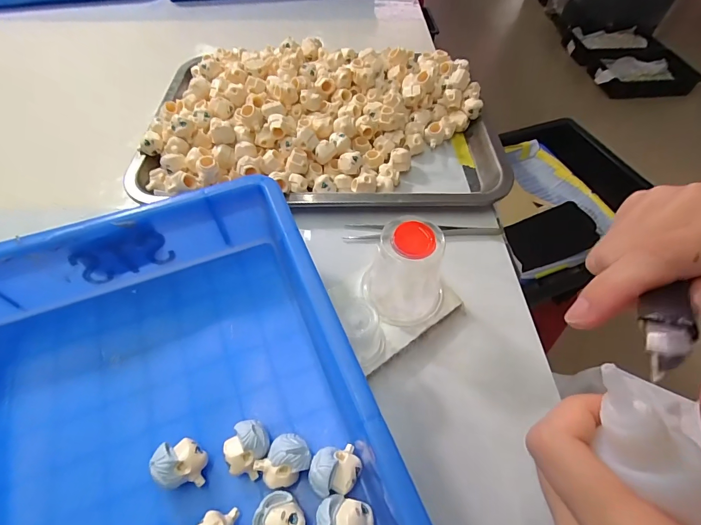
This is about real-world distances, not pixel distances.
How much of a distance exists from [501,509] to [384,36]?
66.7cm

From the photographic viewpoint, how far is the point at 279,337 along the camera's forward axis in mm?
256

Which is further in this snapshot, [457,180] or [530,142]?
[530,142]

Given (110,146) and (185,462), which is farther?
(110,146)

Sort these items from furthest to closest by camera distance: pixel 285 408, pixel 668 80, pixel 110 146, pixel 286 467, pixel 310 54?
1. pixel 668 80
2. pixel 110 146
3. pixel 310 54
4. pixel 285 408
5. pixel 286 467

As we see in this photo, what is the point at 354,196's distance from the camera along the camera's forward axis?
0.317 meters

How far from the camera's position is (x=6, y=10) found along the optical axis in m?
0.548

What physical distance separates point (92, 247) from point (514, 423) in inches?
11.67

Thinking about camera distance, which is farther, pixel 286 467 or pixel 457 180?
pixel 457 180

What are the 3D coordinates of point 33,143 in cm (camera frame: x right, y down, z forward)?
(-55.5, -20.8, 63.8)

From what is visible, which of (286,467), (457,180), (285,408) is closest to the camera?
(286,467)

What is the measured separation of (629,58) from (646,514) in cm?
256.9

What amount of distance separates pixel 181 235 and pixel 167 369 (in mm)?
95

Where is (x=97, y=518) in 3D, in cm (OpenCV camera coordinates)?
(-13.5, 13.7, 19.5)

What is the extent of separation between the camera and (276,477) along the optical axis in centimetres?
19.2

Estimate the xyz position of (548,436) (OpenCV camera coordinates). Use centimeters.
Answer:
(6.8, 6.0, 12.6)

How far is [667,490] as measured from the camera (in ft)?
0.356

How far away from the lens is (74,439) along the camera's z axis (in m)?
0.217

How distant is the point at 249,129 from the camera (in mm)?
338

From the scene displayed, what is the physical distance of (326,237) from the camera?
31.4cm

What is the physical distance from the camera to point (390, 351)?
0.804ft

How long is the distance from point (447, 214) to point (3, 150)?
75.0cm

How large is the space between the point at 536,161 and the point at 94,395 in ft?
2.328
